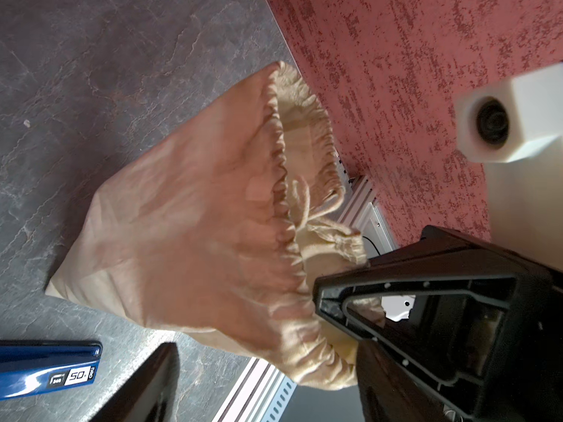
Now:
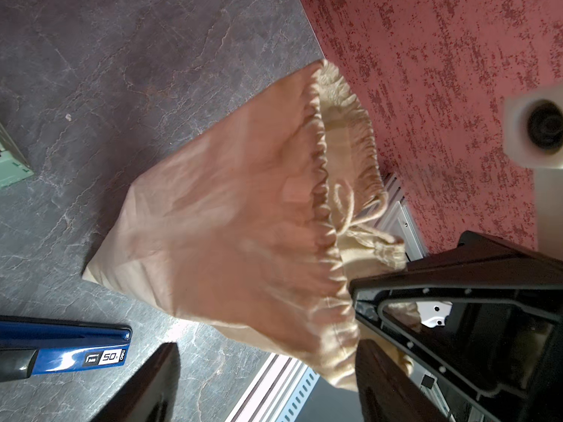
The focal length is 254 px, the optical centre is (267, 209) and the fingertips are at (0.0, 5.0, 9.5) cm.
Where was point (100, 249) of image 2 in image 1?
[64, 262]
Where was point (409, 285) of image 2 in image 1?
[372, 281]
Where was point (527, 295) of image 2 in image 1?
[480, 285]
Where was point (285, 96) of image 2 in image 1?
[246, 97]
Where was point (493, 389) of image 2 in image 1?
[452, 378]
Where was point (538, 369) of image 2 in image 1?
[491, 356]
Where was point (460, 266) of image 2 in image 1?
[419, 260]
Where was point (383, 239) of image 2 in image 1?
[341, 231]
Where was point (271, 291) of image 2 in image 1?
[236, 291]
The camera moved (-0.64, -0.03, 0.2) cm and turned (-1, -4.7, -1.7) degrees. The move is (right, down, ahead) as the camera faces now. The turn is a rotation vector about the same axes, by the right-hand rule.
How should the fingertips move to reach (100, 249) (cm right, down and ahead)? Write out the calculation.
In image 1: (64, 262)
Lens distortion: small
With the camera's turn undone = (64, 262) rotated by (1, 4.7, 1.7) degrees = (95, 249)
Disparity in x = 95 - 100 = -5 px, too small to triangulate
Depth ≈ 28.5 cm
Right of the camera ≈ -18.8 cm
Down from the camera ≈ 4.2 cm
From the fingertips = (right, down, depth) - fingertips = (-18.8, 4.2, 28.5) - (0.0, 5.0, 9.5) = (-18.8, -0.8, 19.0) cm
Between the fingers? no
